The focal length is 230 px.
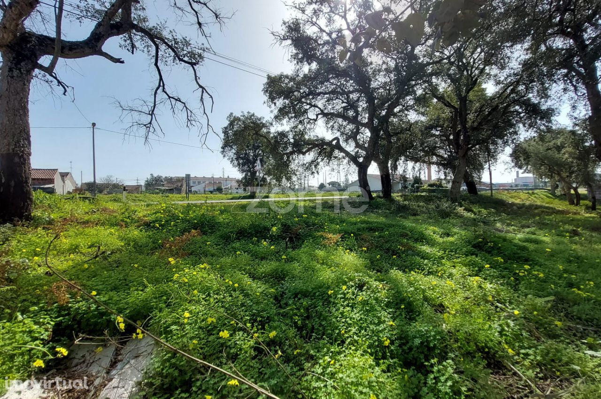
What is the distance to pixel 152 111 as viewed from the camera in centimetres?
688

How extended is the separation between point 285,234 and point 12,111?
5.76 metres

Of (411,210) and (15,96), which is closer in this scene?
(15,96)

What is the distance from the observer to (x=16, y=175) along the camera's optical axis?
4.44 meters

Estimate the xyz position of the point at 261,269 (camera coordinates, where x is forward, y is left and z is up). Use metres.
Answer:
(3.36, 0.57, -1.01)

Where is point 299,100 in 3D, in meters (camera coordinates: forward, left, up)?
(12.52, 0.06, 5.32)

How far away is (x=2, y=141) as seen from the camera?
172 inches

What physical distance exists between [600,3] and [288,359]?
23.0 feet

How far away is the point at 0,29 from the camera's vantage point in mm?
4223

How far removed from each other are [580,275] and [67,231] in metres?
8.20

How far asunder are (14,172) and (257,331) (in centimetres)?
582

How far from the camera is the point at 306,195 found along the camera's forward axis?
64.0 ft

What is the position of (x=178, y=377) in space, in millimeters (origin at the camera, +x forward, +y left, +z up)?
(1701, 896, -1305)

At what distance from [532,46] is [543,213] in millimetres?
9093

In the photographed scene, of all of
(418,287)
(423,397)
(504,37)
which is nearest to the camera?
(423,397)

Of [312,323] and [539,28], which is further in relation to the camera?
[539,28]

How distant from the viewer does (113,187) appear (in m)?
35.8

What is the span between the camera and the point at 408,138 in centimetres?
1432

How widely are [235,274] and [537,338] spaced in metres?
3.18

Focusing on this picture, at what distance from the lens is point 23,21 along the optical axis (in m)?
4.54

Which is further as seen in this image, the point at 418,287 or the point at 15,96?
the point at 15,96

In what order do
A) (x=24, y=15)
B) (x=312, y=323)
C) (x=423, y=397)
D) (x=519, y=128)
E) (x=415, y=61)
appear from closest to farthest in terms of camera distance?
(x=423, y=397) < (x=312, y=323) < (x=24, y=15) < (x=415, y=61) < (x=519, y=128)

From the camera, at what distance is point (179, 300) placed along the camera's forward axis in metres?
2.38
